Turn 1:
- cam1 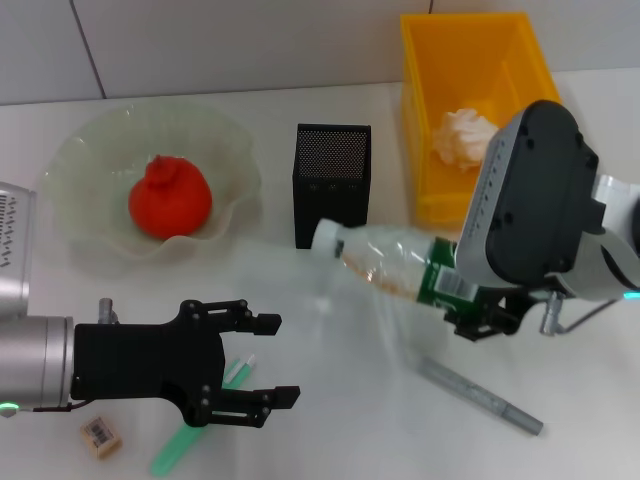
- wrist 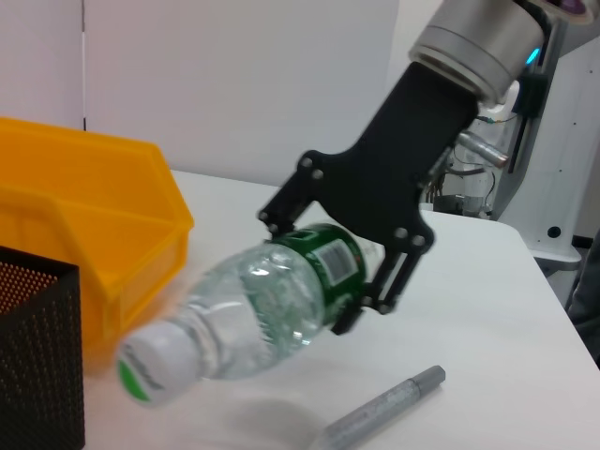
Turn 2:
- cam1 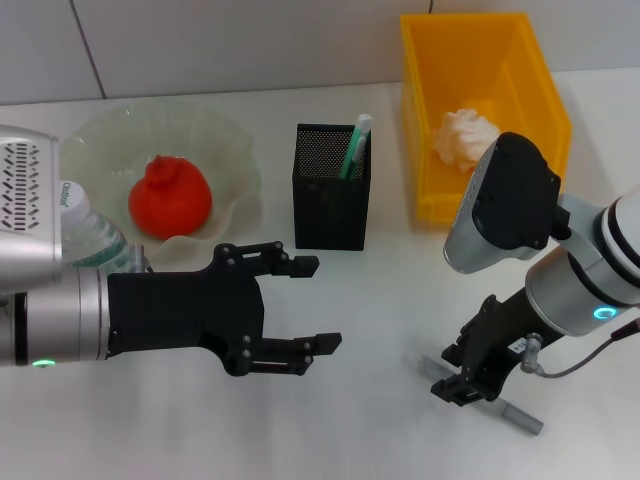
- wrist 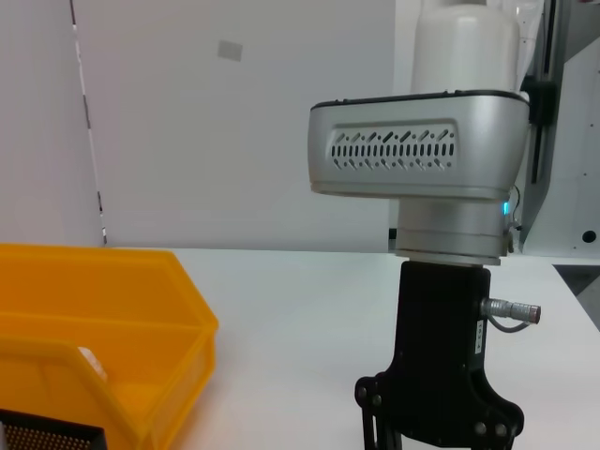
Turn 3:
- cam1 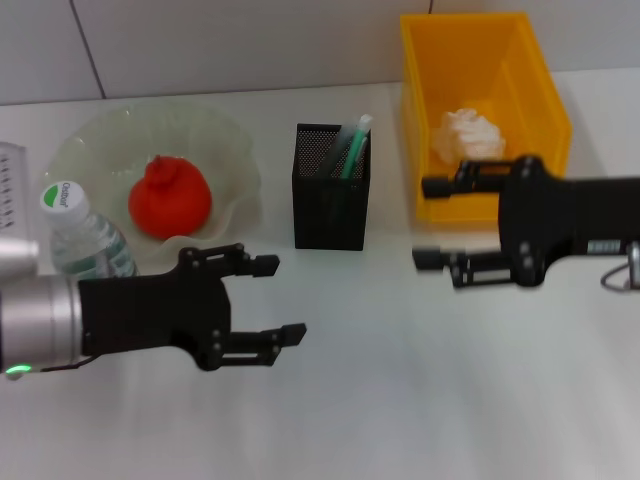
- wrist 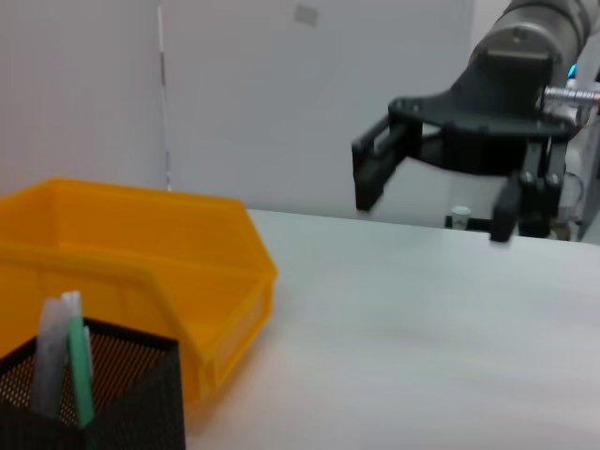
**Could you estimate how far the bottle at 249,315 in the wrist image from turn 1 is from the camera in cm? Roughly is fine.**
Depth: 25 cm.

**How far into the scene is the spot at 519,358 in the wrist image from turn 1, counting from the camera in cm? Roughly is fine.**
45 cm or so.

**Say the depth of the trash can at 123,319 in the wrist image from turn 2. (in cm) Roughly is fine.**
I'd estimate 46 cm.

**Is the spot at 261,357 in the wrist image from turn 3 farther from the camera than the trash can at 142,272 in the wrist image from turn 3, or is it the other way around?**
The spot at 261,357 in the wrist image from turn 3 is further.

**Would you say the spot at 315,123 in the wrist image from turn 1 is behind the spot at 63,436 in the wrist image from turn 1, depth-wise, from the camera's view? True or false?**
True

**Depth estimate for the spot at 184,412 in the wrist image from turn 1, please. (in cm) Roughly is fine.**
It's about 35 cm away.

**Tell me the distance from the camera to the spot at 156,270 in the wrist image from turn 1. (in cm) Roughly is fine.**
Around 42 cm.

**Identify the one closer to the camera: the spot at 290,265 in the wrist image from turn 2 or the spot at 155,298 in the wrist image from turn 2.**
the spot at 155,298 in the wrist image from turn 2

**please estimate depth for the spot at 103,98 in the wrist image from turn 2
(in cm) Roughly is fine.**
74 cm, roughly.

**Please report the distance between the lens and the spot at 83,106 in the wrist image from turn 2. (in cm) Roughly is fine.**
That's 75 cm.

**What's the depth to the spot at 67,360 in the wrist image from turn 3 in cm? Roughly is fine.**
Its depth is about 30 cm.

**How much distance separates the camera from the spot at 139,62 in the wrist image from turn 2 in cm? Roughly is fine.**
73 cm or so.

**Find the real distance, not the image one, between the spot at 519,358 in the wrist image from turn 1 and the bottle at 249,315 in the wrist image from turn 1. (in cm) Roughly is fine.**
approx 28 cm

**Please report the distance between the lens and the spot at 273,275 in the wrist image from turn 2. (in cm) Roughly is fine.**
Roughly 70 cm.

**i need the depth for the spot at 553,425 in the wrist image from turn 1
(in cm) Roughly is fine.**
About 38 cm from the camera.

